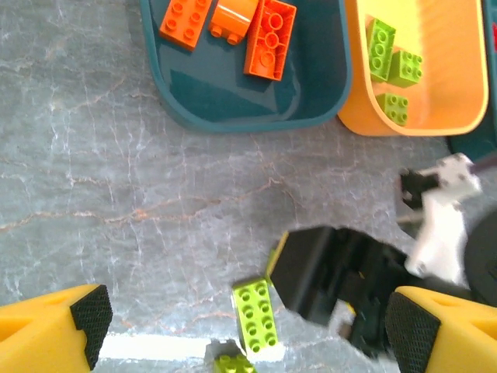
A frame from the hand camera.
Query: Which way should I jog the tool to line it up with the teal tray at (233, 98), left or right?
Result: left
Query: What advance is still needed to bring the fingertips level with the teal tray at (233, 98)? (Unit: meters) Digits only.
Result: 0.222
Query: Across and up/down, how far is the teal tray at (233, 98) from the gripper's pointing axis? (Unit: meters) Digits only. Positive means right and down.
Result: [-0.015, -0.023]
